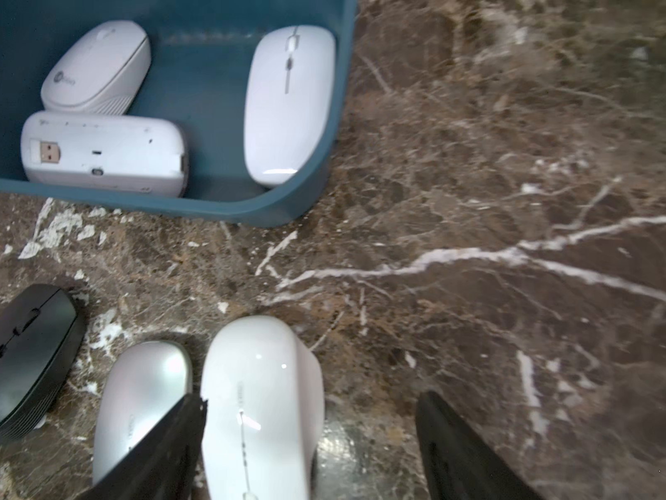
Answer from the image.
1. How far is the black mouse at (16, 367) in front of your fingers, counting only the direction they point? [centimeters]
Roughly 6 cm.
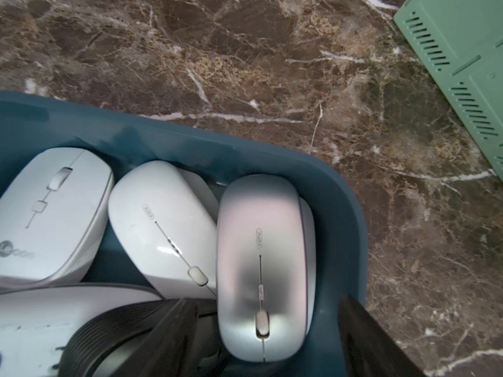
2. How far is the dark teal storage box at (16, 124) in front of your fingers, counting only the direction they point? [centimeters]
Roughly 6 cm.
